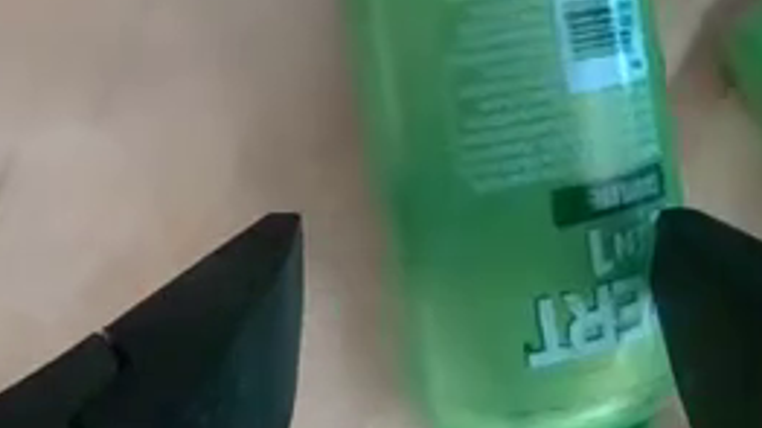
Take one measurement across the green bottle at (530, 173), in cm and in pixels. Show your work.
Physical size ≈ 3.5 cm
Edges: (378, 196), (666, 153)
Apparent size = √((666 - 378)² + (196 - 153)²) = 291 px
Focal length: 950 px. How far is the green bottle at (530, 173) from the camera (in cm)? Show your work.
Distance from the camera = focal length × physical size / apparent size = 950 × 3.5 / 291 = 11.4 cm
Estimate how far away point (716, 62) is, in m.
0.136
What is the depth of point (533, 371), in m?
0.113
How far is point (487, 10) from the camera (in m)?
0.111
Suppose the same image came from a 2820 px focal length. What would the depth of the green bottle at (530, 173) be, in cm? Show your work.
Distance from the camera = focal length × physical size / apparent size = 2820 × 3.5 / 291 = 33.9 cm
